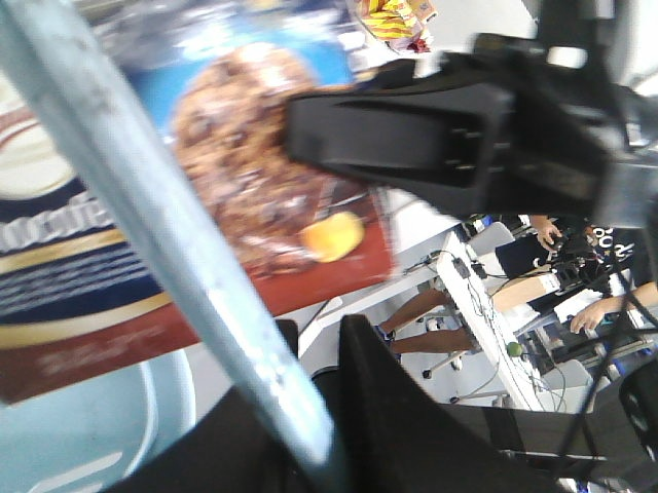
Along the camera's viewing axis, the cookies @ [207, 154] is 0.174 m out.
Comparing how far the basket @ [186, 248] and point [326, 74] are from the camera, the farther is point [326, 74].
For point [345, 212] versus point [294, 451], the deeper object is point [345, 212].
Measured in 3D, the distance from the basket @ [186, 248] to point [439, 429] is 0.044 m.
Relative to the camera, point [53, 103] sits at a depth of 0.061 m.
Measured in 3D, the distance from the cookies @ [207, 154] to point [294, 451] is 0.116 m.
